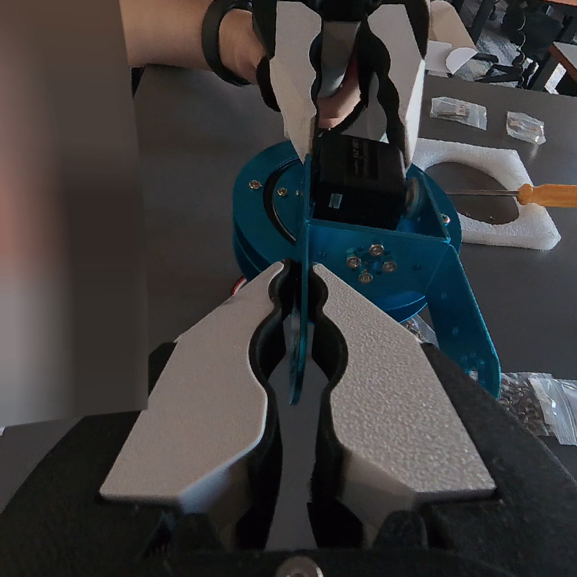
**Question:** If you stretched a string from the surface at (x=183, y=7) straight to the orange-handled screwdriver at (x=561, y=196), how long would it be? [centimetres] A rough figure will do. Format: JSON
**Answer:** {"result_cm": 35}

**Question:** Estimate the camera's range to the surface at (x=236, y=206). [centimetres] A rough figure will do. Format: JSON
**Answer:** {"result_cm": 20}

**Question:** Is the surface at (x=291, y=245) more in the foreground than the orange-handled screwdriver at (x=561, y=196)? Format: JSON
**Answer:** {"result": true}

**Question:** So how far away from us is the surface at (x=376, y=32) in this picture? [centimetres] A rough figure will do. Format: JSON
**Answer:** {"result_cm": 22}

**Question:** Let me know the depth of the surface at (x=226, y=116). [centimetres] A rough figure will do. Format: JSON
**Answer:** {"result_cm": 38}

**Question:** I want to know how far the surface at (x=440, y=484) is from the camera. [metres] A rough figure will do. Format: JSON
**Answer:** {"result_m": 0.06}

